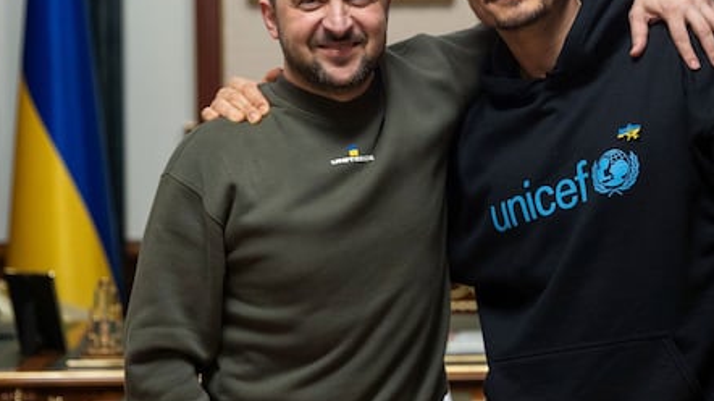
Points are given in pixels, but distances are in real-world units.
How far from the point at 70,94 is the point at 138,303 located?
10.2ft

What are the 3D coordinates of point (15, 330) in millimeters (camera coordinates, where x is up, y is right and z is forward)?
(-337, -883, 3845)

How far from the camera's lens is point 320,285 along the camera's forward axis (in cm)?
185

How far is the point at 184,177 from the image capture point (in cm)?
187

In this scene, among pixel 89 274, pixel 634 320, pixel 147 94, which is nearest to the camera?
pixel 634 320

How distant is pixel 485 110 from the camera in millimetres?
1973

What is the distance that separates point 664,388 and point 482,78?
51 centimetres

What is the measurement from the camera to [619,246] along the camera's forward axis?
1.79 m

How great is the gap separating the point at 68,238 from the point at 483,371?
6.50 feet

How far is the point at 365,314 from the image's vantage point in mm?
1852

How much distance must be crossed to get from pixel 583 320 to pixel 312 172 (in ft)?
1.29

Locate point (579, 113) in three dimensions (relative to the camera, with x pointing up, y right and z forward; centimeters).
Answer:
(11, 28, 185)

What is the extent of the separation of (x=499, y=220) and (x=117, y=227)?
3888mm

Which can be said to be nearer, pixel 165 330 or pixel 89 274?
pixel 165 330

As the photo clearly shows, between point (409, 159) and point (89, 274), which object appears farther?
point (89, 274)

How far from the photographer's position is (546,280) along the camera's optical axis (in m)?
1.84

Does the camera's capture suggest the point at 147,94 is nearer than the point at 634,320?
No

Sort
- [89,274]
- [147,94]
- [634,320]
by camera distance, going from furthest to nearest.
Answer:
[147,94], [89,274], [634,320]

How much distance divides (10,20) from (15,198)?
110 centimetres

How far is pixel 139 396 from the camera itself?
1867 mm

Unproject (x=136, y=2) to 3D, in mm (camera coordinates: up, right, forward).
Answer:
(758, -843, 5646)

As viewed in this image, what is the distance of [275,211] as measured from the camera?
72.9 inches

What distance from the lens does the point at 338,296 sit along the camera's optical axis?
6.09 feet
